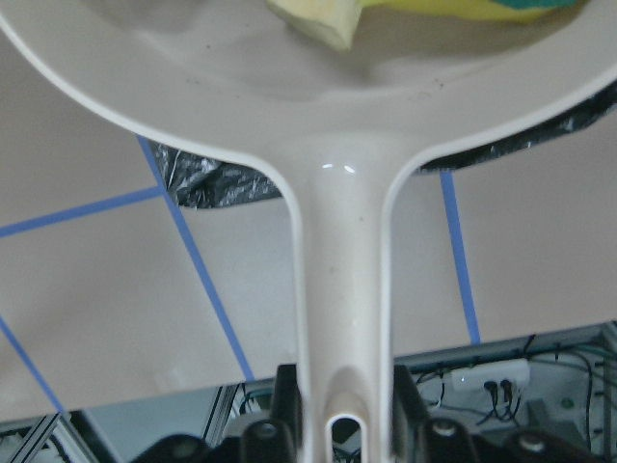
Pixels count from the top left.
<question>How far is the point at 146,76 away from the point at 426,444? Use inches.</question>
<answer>The distance is about 5.3 in.</answer>
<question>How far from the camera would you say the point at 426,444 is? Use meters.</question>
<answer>I'd estimate 0.108 m.</answer>
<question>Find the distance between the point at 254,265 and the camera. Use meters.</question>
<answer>About 0.418 m.</answer>
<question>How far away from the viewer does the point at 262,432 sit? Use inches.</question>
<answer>I'd estimate 4.4 in.</answer>
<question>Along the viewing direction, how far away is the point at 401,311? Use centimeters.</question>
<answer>Maybe 42.6 cm.</answer>
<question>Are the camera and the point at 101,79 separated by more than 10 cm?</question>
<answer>Yep.</answer>
